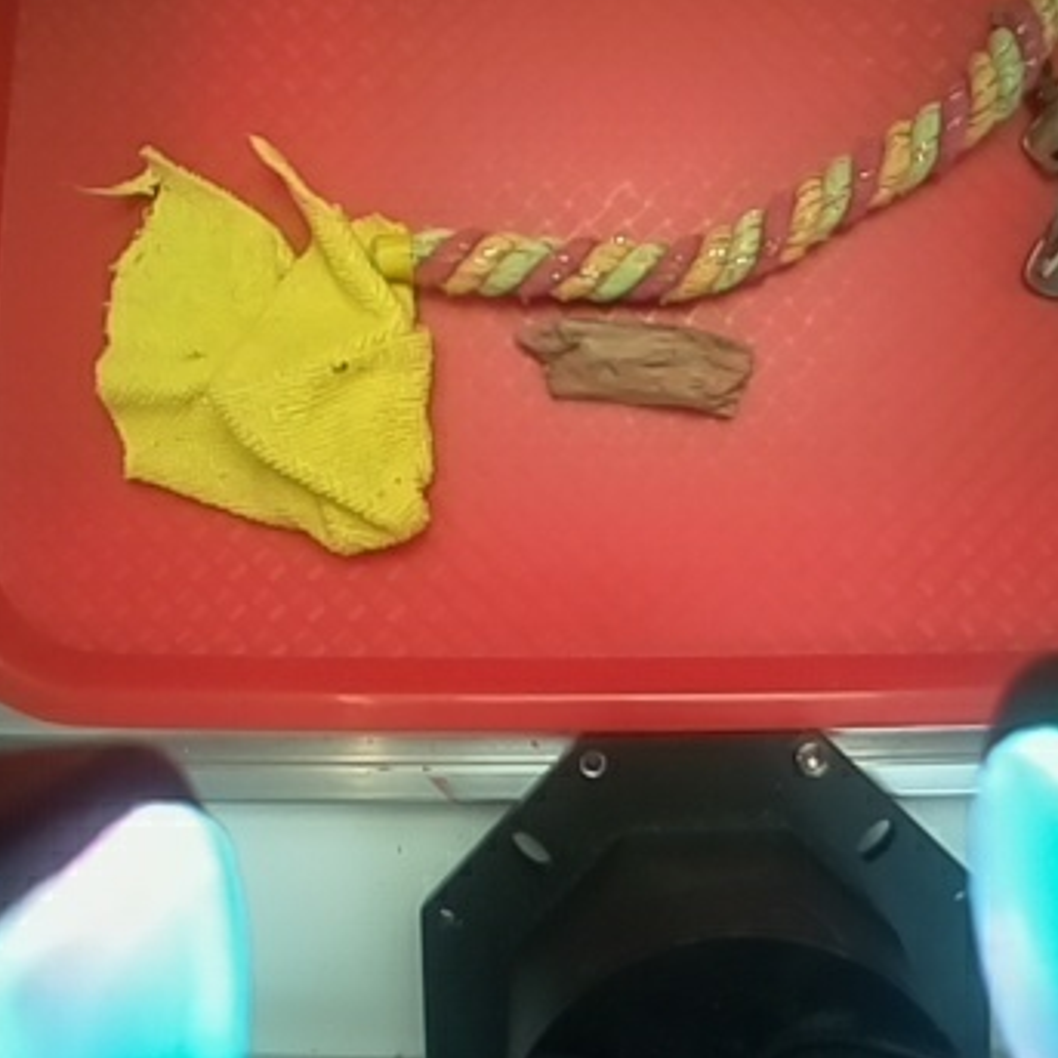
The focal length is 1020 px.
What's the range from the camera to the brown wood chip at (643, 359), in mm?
286mm
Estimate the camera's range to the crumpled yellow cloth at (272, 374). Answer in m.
0.283m
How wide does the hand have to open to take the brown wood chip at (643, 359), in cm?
2.3cm
